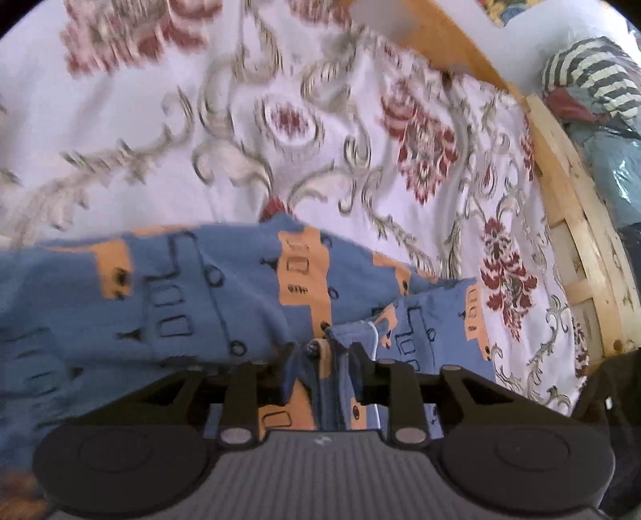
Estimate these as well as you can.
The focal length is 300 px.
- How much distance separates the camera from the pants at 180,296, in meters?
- The depth is 0.133 m.
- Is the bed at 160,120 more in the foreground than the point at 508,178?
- Yes.
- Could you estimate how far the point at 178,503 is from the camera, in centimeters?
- It's roughly 3.7 cm from the lens.
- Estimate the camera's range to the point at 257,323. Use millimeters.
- About 157 mm.
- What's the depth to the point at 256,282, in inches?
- That's 6.7 in.
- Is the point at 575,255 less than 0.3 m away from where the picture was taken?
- No.
